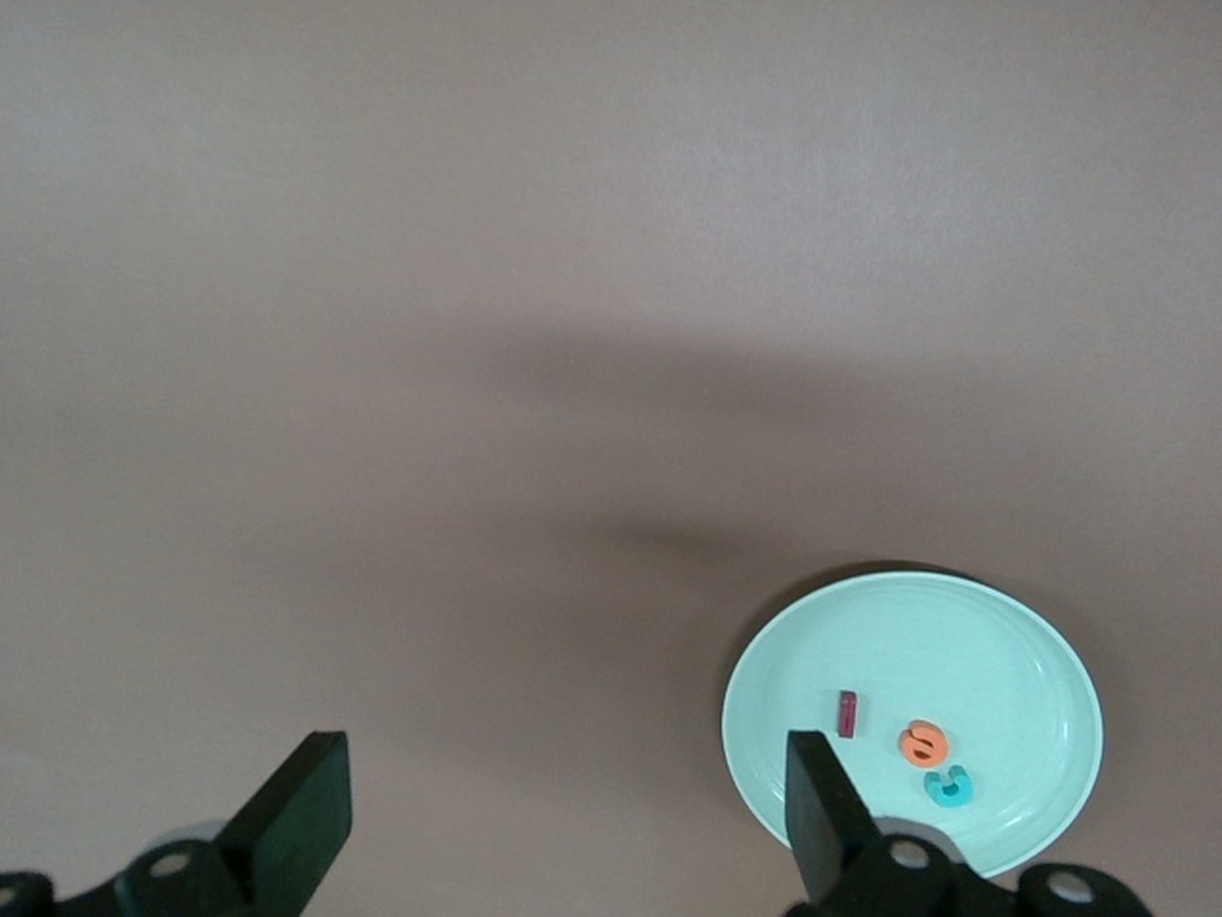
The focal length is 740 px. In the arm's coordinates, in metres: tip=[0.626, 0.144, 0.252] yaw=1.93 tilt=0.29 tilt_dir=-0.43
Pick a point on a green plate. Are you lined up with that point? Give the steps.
Green plate: pixel (993, 660)
Where the gripper would land: (695, 444)
Offset right in the image: about 0.165 m
Offset up in the image: about -0.114 m
Image right, in the arm's axes = (cos(yaw), sin(yaw)) = (cos(1.93), sin(1.93)) = (-0.352, 0.936)
Image up, in the arm's axes = (-sin(yaw), cos(yaw)) = (-0.936, -0.352)
Move = offset right * image right + offset up * image up = 0.165 * (-0.352, 0.936) + (-0.114) * (-0.936, -0.352) = (0.049, 0.195) m
Goal = tip + move = (0.626, 0.144) + (0.049, 0.195) = (0.675, 0.339) m
Length of the move = sqrt(0.049^2 + 0.195^2) = 0.201 m
Lined up (within 0.02 m)? 0.201 >= 0.02, so no
